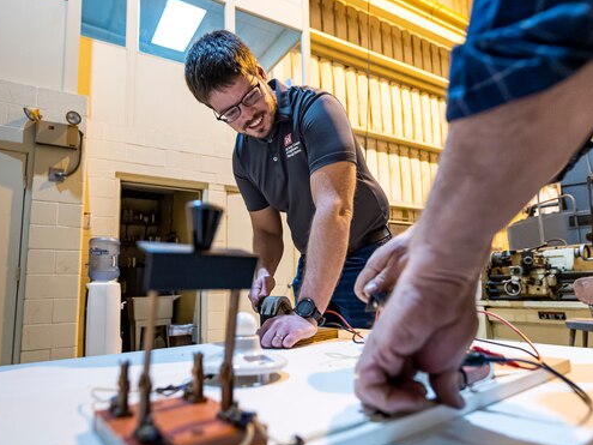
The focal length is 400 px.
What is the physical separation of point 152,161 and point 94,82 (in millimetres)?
651

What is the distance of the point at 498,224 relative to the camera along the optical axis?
1.32 feet

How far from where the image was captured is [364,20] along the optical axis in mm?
4766

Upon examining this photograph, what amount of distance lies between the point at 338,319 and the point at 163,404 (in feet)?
3.41

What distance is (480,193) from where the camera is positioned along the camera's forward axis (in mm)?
371

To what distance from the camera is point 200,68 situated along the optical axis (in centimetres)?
119

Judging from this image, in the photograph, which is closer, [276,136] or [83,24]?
[276,136]

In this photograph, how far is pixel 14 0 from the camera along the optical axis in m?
2.43

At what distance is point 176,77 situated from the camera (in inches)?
122

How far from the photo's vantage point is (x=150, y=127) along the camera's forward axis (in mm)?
2966

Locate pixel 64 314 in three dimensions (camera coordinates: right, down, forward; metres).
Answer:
(-1.37, 0.55, 2.29)

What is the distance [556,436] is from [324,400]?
0.25 m

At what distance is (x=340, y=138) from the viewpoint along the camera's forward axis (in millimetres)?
1220

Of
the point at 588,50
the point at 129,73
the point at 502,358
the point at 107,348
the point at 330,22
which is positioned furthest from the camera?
the point at 330,22

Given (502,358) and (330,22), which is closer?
(502,358)

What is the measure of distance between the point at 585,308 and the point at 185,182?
3.12 m

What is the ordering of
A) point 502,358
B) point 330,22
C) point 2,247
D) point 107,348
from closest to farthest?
point 502,358
point 107,348
point 2,247
point 330,22

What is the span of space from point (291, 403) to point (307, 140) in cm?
93

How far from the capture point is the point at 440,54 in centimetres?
561

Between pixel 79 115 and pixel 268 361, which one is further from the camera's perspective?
pixel 79 115

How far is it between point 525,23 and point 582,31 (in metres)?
0.04

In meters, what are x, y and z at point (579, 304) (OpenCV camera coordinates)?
(2.07, 0.61, 2.99)

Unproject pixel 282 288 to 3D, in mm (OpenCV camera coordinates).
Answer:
(-127, 561, 3340)
